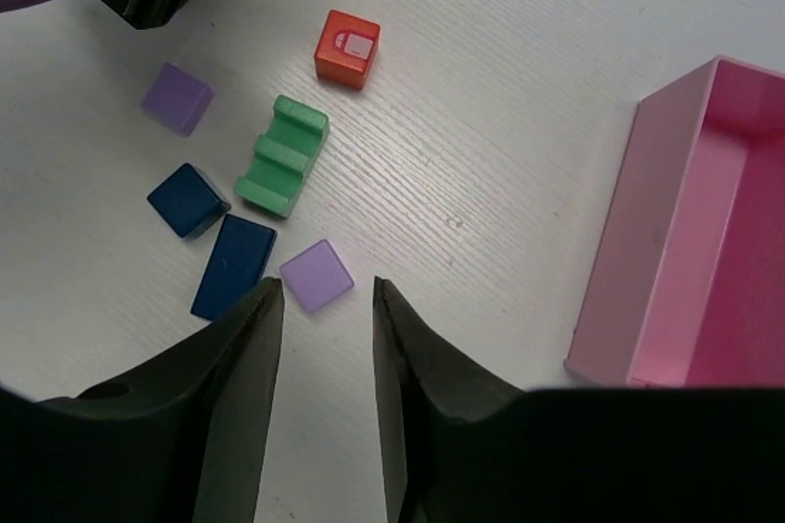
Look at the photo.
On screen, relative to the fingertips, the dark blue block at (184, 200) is higher.
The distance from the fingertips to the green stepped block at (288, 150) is 162 mm.
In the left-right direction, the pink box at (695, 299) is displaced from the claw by 208 mm to the right.
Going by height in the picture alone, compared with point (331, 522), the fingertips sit higher.
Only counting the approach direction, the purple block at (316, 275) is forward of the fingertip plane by 85 mm.
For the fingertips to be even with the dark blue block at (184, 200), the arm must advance 117 mm.
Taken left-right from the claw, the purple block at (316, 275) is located 12 mm to the left.
